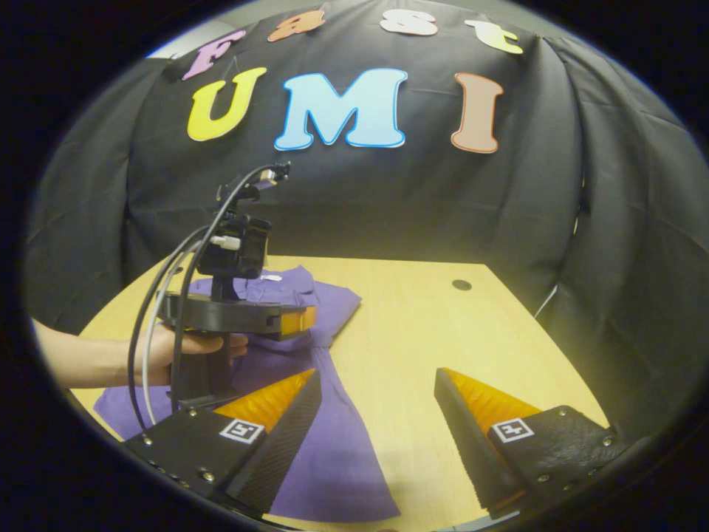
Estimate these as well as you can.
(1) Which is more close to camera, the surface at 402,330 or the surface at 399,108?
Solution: The surface at 402,330.
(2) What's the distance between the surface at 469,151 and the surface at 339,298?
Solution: Roughly 53 centimeters in a straight line.
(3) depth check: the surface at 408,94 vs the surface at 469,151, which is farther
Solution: Looks like the surface at 469,151.
